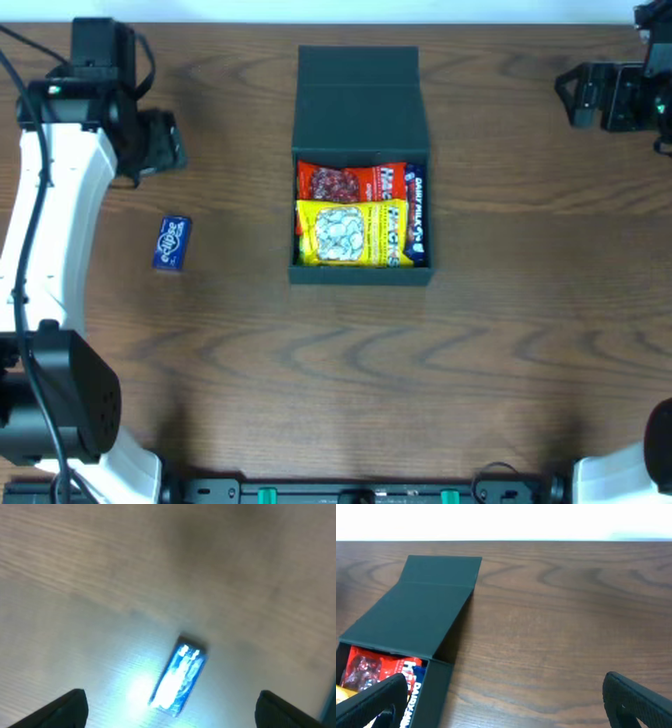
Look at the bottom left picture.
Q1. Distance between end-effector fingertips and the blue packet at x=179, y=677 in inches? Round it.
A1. 6

